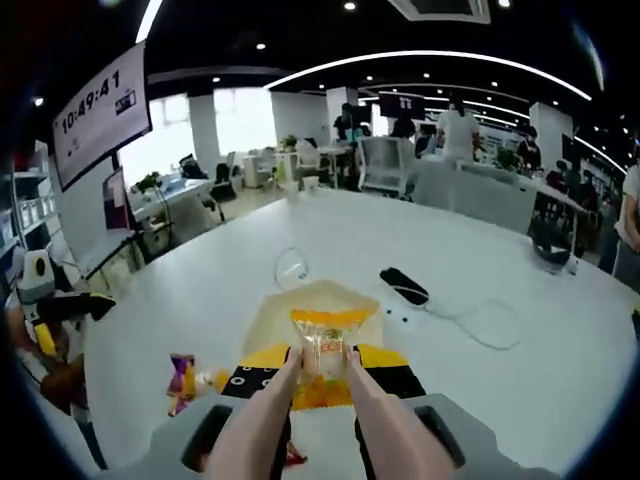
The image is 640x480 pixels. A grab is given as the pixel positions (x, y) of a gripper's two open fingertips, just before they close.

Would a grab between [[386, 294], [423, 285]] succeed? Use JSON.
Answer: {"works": true}

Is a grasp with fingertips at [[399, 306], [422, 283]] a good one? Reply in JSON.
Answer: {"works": true}

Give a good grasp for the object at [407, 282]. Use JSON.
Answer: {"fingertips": [[394, 300], [413, 279]]}

